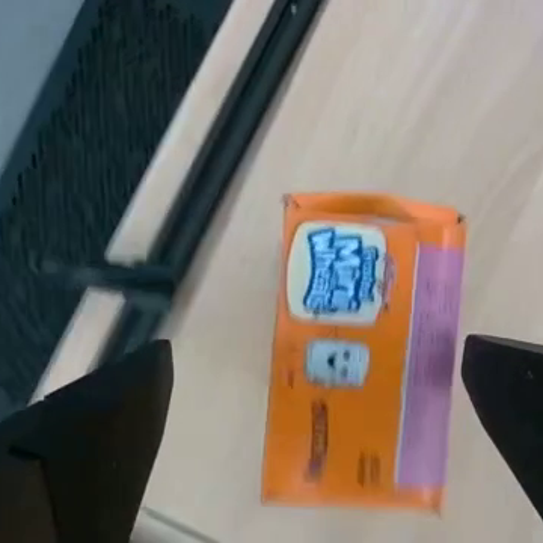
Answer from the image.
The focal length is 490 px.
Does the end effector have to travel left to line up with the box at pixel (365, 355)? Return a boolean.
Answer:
False
